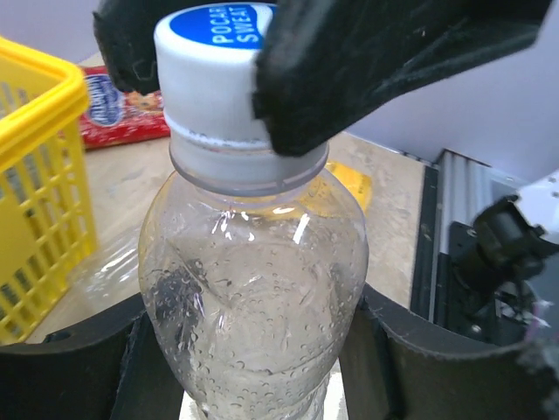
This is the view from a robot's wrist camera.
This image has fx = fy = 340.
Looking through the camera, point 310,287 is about 6.6 cm away.
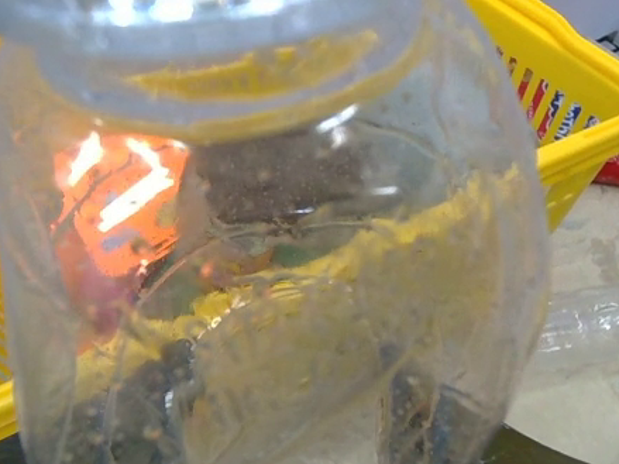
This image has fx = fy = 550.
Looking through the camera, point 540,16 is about 38.8 cm away.
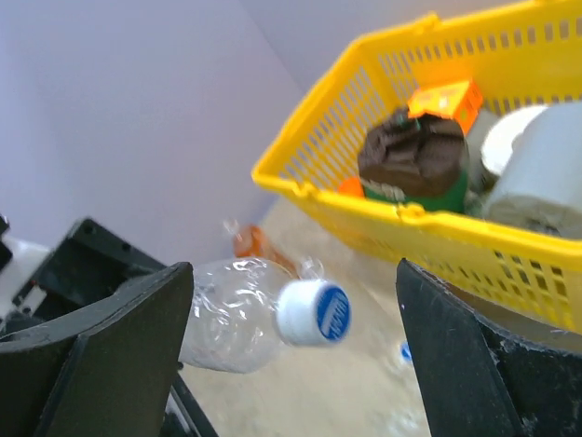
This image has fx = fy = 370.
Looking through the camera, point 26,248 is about 27.9 cm away.
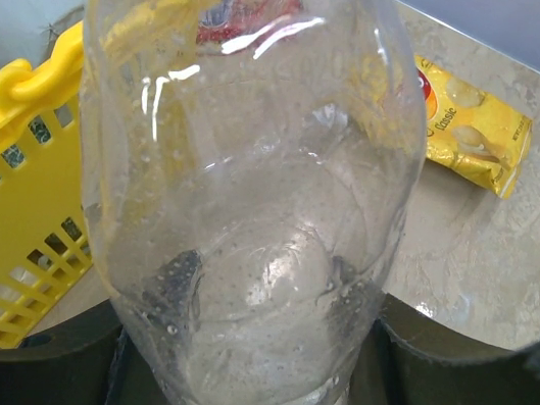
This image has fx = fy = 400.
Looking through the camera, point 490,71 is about 54.3 cm away.
